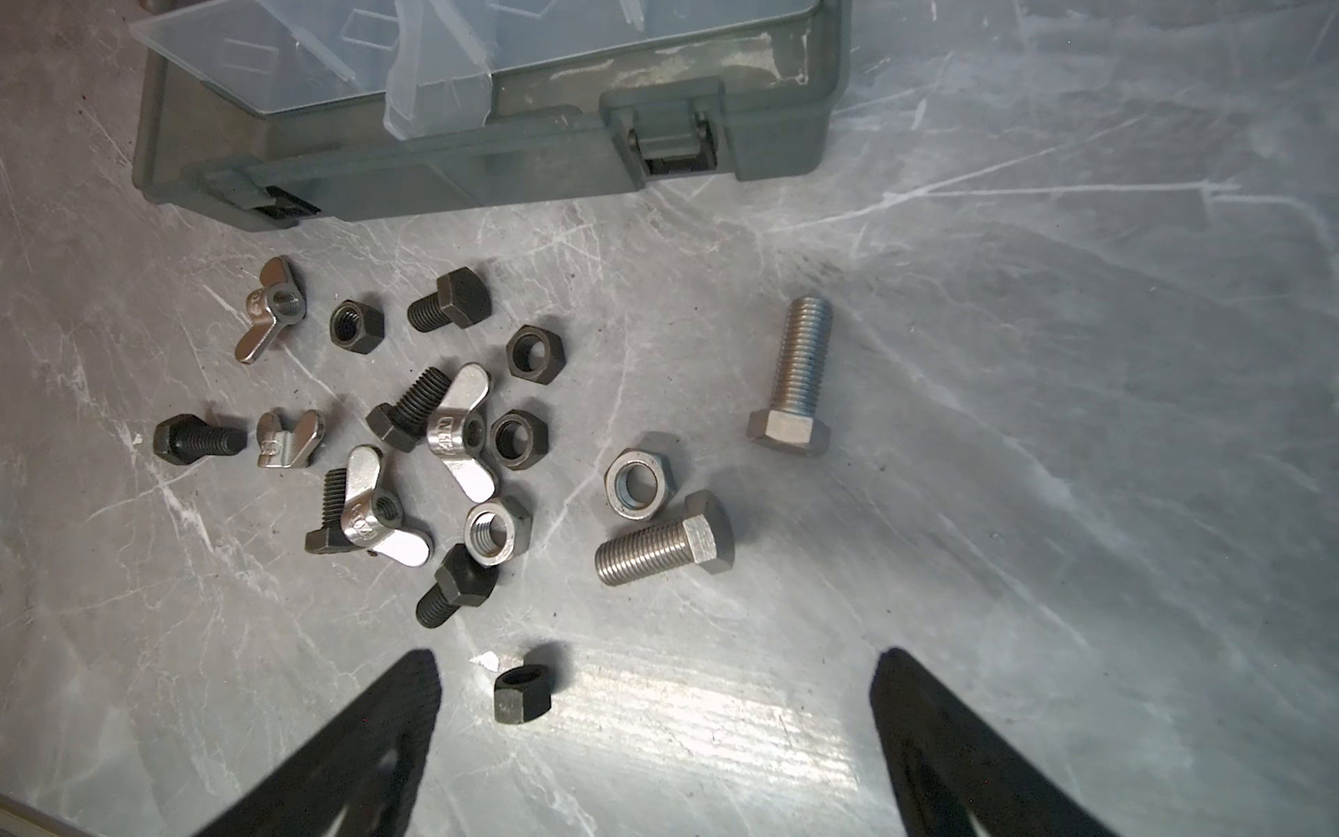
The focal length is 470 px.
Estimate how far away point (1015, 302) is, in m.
0.16
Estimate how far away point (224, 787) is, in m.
0.23
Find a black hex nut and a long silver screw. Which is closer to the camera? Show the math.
Black hex nut: at (356, 321), depth ≈ 22.7 cm
Long silver screw: at (783, 425), depth ≈ 15.0 cm
Compare the depths: 15.0 < 22.7
Closer to the camera: long silver screw
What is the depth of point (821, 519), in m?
0.17
